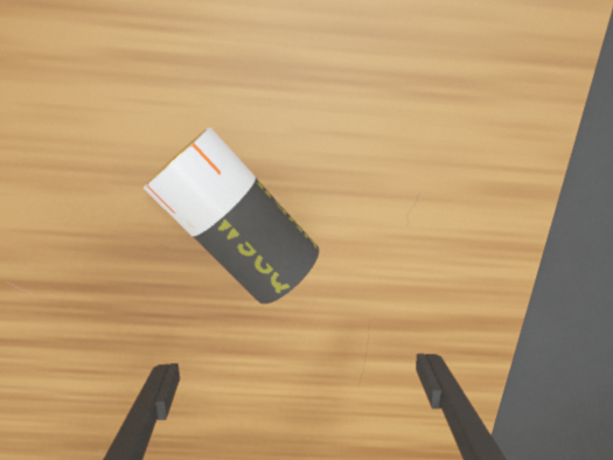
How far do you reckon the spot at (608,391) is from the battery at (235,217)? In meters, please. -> roughly 0.169 m
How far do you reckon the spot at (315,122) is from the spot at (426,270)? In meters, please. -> roughly 0.065 m
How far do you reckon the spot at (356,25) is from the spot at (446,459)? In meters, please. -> roughly 0.173 m
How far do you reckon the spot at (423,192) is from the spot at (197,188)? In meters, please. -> roughly 0.074 m
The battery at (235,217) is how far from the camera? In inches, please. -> roughly 5.5 in
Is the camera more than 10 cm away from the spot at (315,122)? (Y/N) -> Y
